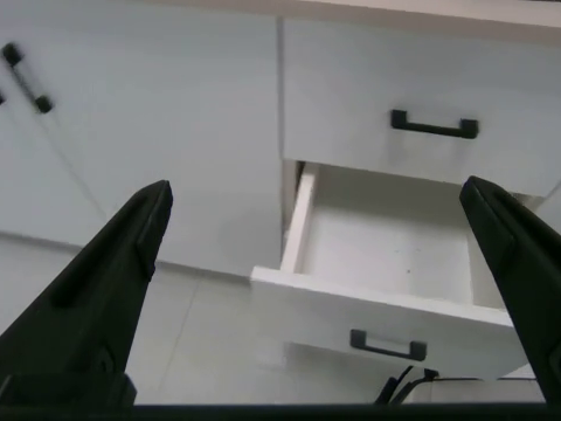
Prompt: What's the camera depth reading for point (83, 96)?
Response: 53.9 cm

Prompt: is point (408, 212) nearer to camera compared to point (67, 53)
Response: no

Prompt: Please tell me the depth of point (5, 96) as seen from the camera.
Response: 57.8 cm

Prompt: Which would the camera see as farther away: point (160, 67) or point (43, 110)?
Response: point (43, 110)

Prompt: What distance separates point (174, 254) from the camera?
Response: 85.9 cm

